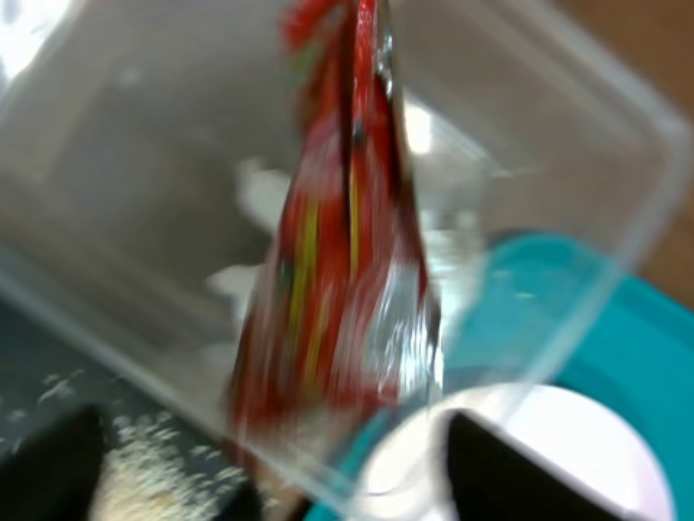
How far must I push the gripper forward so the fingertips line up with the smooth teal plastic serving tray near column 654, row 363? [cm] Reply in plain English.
Roughly 15.6 cm ahead of the tips.
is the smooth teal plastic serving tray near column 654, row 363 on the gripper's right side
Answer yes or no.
yes
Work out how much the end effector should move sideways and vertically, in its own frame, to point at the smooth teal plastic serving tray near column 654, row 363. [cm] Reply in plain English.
Move 22.9 cm right and 10.8 cm down.
